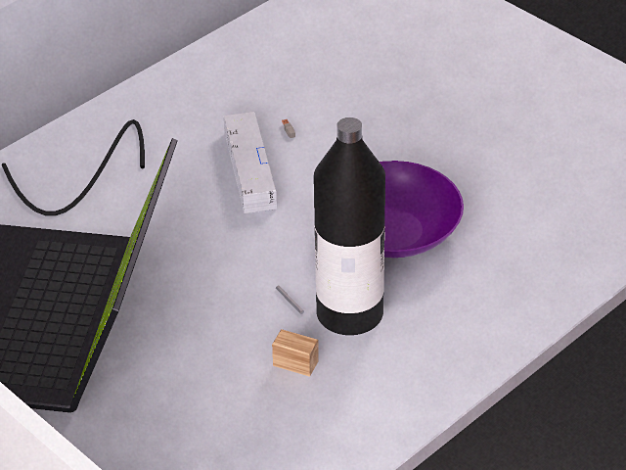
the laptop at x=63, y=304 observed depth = 2.23 metres.
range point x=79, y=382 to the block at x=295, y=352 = 0.27 metres.
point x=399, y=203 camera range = 2.38 metres.
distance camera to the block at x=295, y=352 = 2.12 metres.
